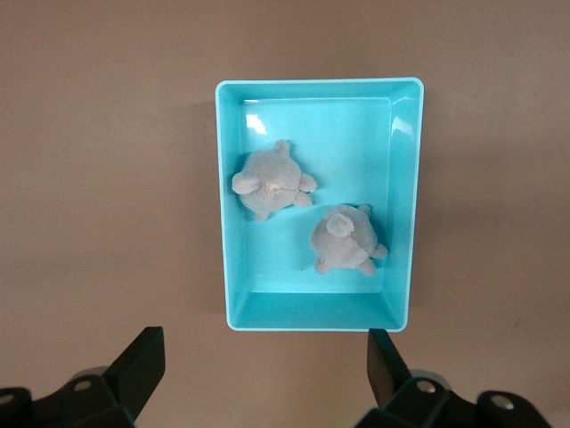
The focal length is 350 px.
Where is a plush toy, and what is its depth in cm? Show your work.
Position in the image: (270, 183)
Edges: (244, 204), (298, 167)
Apparent span = √((298 - 244)² + (204 - 167)²) = 65 px
Actual span ≈ 9.0 cm
Depth = focal length × actual span / apparent span = 350 × 9.0 / 65 = 48.5 cm
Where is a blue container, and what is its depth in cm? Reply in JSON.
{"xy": [351, 131], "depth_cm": 50.7}
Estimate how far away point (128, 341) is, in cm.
59.4
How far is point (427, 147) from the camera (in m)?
0.508
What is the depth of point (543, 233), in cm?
52.9
